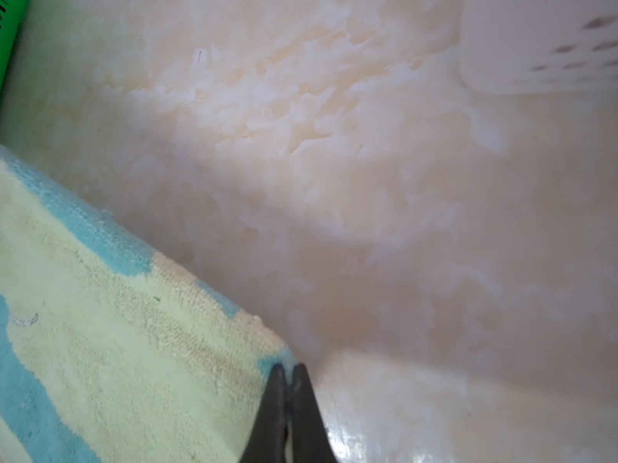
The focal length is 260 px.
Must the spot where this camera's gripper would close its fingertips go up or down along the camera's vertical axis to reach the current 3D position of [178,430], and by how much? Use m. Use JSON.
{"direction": "down", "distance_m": 0.051}

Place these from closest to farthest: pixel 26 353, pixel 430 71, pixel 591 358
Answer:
pixel 591 358 → pixel 430 71 → pixel 26 353

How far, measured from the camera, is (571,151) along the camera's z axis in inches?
5.16

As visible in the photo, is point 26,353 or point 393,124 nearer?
point 393,124

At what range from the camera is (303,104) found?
6.31 inches

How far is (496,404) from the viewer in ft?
0.415

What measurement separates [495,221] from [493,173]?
2.2 cm

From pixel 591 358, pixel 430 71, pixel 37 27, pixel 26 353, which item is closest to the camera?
pixel 591 358

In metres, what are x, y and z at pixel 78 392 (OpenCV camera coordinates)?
(-0.155, 0.101, 0.160)

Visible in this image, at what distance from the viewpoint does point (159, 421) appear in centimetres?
13.9

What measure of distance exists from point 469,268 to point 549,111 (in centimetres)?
7.9

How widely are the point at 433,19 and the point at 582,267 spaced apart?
5.42 inches

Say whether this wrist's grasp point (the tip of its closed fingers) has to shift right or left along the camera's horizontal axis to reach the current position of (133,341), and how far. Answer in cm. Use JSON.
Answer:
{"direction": "left", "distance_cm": 8.2}

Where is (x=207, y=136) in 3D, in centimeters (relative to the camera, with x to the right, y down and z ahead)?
(-7.0, -6.1, 17.2)

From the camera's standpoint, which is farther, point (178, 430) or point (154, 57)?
point (154, 57)

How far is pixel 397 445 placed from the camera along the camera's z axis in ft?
0.434

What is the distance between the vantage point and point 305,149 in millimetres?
157

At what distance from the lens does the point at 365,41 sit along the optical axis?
156 millimetres

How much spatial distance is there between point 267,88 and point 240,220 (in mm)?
83

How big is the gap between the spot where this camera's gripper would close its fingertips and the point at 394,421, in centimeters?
7.5

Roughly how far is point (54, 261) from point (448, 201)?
219 mm

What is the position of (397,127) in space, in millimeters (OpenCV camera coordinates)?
(48, -54, 148)

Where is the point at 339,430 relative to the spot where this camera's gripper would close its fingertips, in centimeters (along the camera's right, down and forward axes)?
(2.5, 4.7, 4.4)

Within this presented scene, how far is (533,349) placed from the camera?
0.414 feet

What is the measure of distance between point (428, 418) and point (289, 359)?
3.27 inches

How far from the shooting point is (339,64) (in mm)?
158

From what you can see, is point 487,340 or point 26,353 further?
point 26,353
